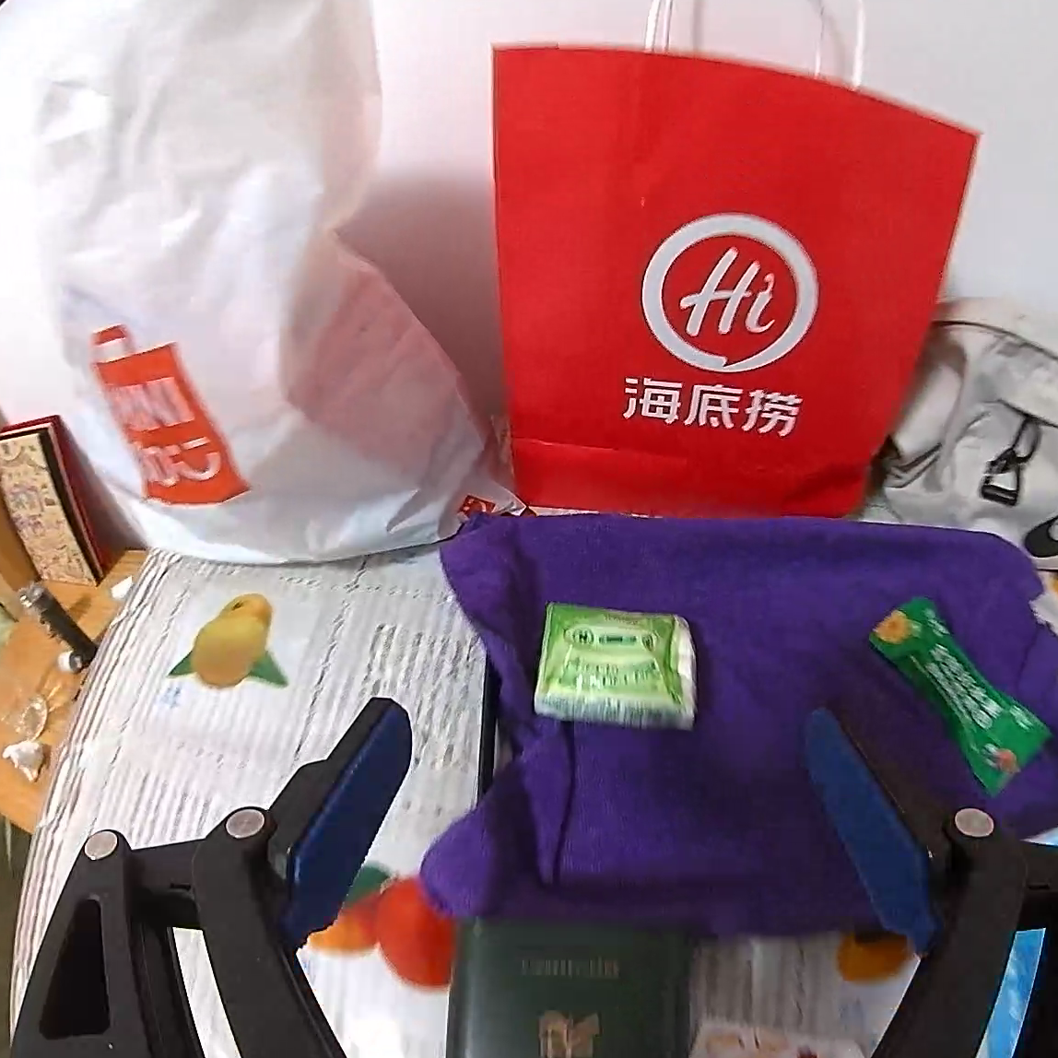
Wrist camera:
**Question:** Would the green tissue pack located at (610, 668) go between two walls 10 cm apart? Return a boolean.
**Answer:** true

